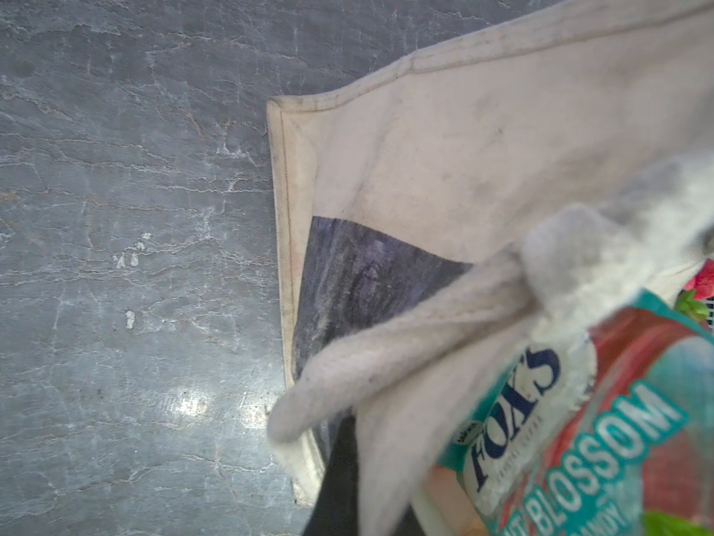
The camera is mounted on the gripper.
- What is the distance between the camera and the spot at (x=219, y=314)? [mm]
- 278 mm.
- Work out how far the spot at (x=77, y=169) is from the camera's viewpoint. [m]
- 0.241 m.
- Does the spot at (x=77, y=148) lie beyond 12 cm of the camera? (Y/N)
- Y.
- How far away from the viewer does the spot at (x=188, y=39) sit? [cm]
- 25.6 cm.
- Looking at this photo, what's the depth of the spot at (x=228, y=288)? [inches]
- 11.0 in.
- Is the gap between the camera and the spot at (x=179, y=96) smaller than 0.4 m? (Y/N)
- Y.
